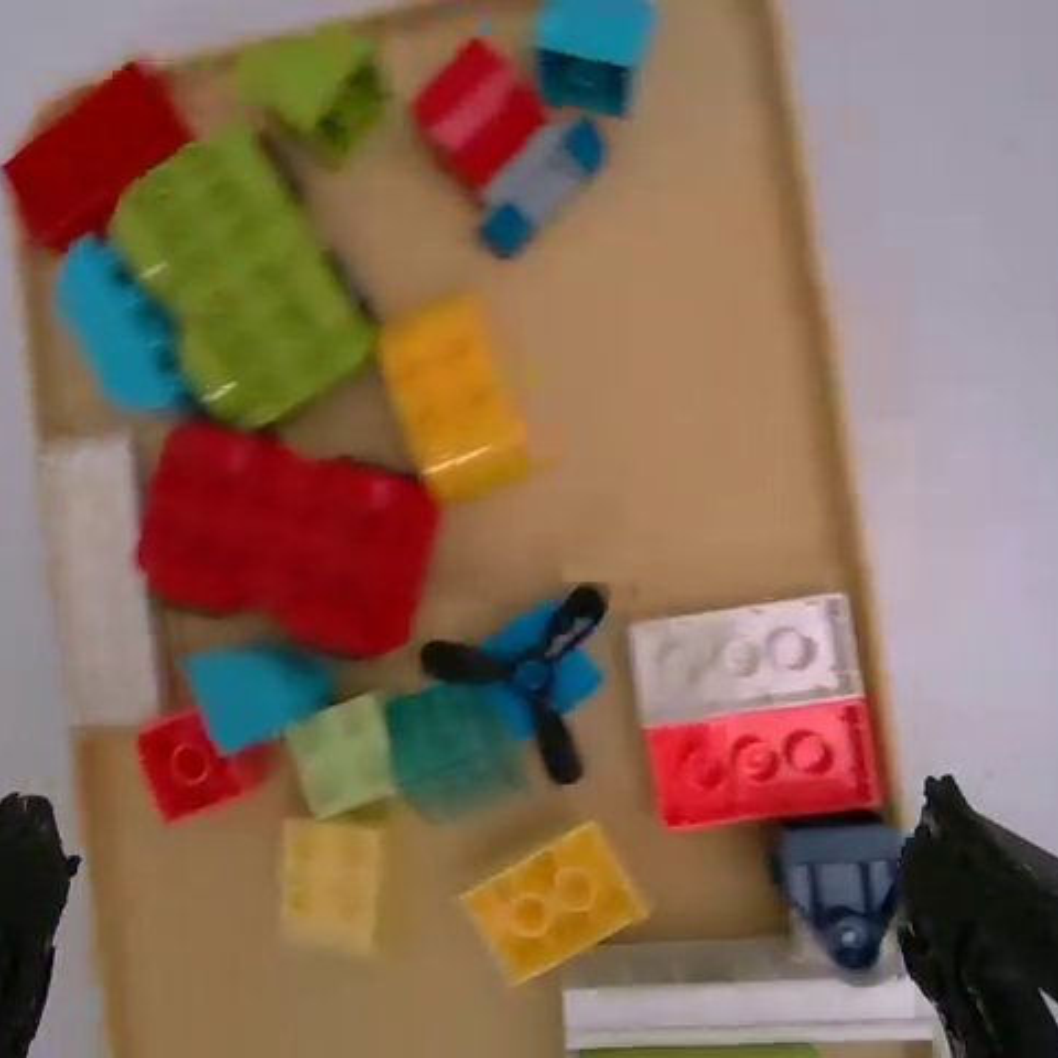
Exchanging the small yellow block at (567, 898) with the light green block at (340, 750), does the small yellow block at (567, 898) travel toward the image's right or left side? left
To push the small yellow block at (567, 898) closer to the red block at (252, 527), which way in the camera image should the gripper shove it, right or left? left
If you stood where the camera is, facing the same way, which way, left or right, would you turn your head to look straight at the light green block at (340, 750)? left
